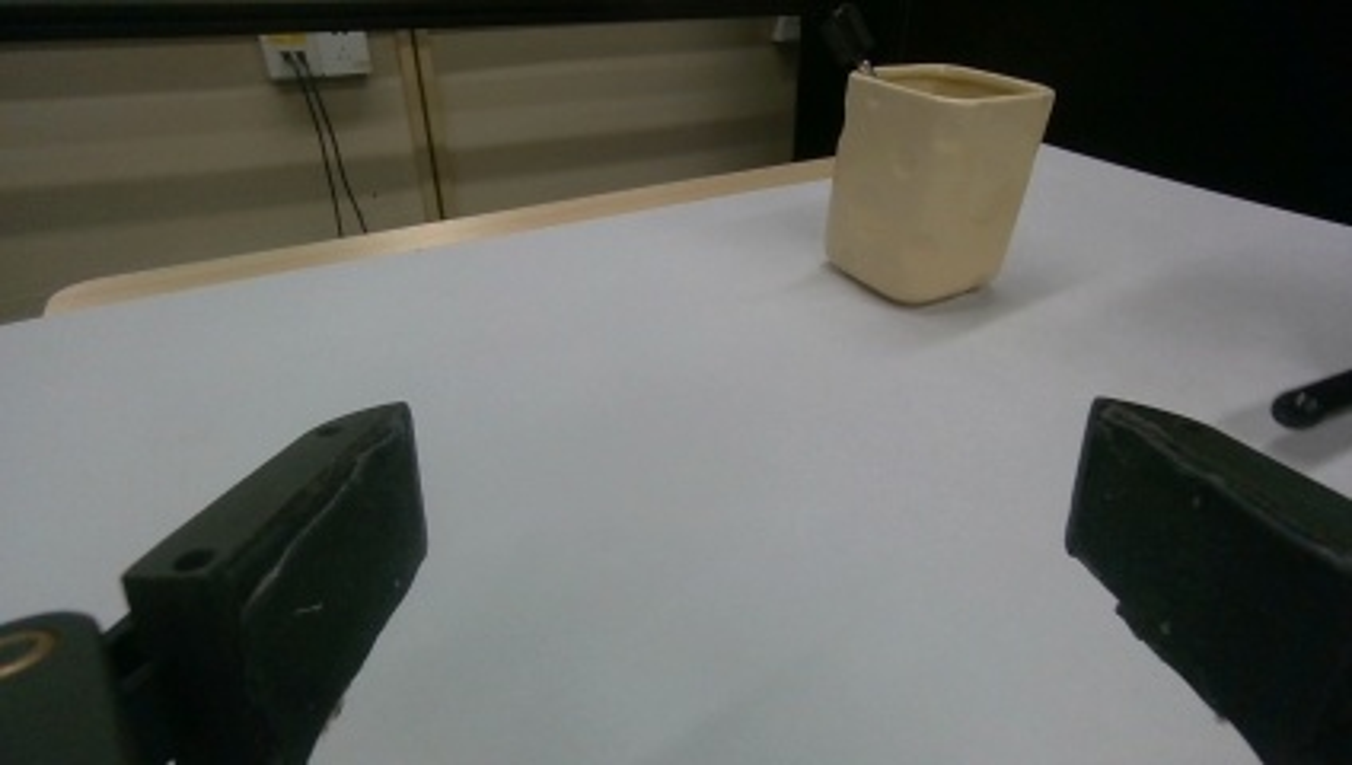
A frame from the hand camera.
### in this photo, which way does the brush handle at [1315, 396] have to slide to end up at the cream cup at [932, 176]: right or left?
left

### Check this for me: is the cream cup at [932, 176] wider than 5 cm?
yes

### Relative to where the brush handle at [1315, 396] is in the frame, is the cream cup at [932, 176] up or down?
up

